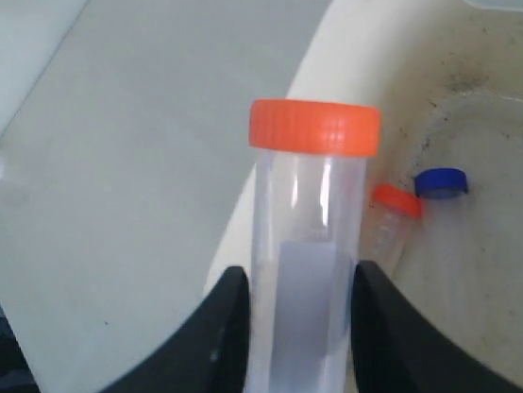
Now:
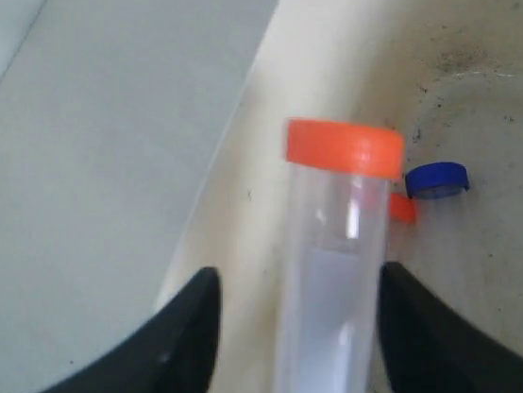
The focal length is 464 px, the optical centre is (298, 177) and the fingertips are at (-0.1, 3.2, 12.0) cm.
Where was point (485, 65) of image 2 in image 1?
[487, 88]
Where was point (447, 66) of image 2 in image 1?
[454, 86]
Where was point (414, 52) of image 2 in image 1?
[427, 72]
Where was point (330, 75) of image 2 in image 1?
[357, 86]
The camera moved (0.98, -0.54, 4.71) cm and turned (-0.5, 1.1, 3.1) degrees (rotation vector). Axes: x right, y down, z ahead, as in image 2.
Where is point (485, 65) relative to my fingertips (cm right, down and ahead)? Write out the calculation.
In image 1: (487, 88)
Lens distortion: small
Without the rotation = (487, 88) rotated by (0.5, -1.1, -3.1) degrees = (472, 75)
Shift in x = 472 − 485 = -13 px
Pixels from centre = 472 − 298 = 174 px
Depth = (focal length × move right − pixels from centre × move ahead) / shift = (464 × 0.98 − 174 × 4.71) / (-13) = (454.72 − 819.54) / (-13) = -364.82 / (-13) = 28.1 cm
Right of the camera = (x − centre x) × depth / focal length = (485 − 298) × 28.1 / 464 = 11.3 cm
Down from the camera = (y − centre y) × depth / focal length = (65 − 177) × 28.1 / 464 = -6.8 cm
From the fingertips = (right, down, depth) − fingertips = (11.3, -6.8, 28.1) − (-0.1, 3.2, 12.0) = (11.4, -10.0, 16.1) cm
Would closing now pinch that exact spot? no
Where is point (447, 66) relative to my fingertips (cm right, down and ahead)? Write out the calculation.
In image 1: (454, 86)
Lens distortion: small
Without the rotation = (454, 86) rotated by (0.5, -1.1, -3.1) degrees = (439, 74)
Shift in x = 439 − 447 = -8 px, too small to triangulate
Depth by eye ≈ 29.8 cm
Right of the camera = (x − centre x) × depth / focal length = (447 − 298) × 29.8 / 464 = 9.6 cm
Down from the camera = (y − centre y) × depth / focal length = (66 − 177) × 29.8 / 464 = -7.1 cm
From the fingertips = (right, down, depth) − fingertips = (9.6, -7.1, 29.8) − (-0.1, 3.2, 12.0) = (9.7, -10.3, 17.8) cm
Would closing now pinch that exact spot? no
